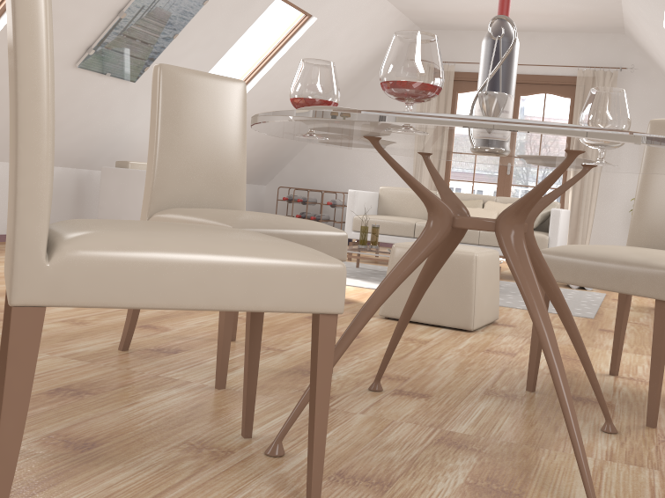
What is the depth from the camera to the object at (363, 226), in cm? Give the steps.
Edges: (364, 206), (366, 245)
Physical size parallel to the image plane ≈ 30.5 cm
Size in the image = √((366 − 364)² + (245 − 206)²) = 39 px
Focal length ≈ 780 px
Distance = focal length × physical size ÷ size in the image = 780 × 30.5 ÷ 39 = 610.0 cm
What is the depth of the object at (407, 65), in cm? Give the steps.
Edges: (411, 30), (411, 111)
Physical size parallel to the image plane ≈ 16.9 cm
Size in the image = 111 − 30 = 81 px
Distance = focal length × physical size ÷ size in the image = 780 × 16.9 ÷ 81 = 162.7 cm
